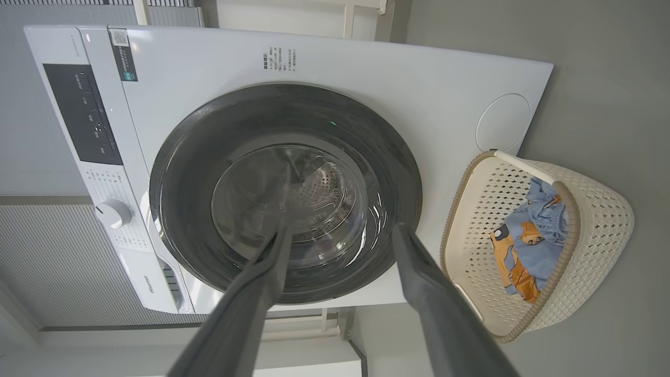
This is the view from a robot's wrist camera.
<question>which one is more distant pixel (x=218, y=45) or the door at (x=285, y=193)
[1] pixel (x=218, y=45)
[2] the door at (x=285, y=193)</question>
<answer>2</answer>
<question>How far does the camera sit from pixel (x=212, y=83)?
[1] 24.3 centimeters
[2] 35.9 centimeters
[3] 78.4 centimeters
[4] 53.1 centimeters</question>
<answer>2</answer>
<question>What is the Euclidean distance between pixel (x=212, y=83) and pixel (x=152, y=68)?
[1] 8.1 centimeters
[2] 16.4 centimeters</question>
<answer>1</answer>
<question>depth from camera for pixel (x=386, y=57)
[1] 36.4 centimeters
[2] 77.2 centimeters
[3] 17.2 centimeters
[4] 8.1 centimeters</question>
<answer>1</answer>
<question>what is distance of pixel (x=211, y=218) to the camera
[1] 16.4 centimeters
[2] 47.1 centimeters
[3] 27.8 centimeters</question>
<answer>2</answer>
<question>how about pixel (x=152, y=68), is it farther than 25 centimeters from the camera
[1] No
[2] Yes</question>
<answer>2</answer>
